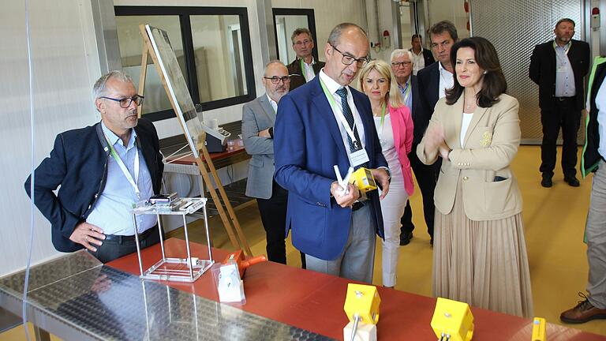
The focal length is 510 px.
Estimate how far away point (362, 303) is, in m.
1.438
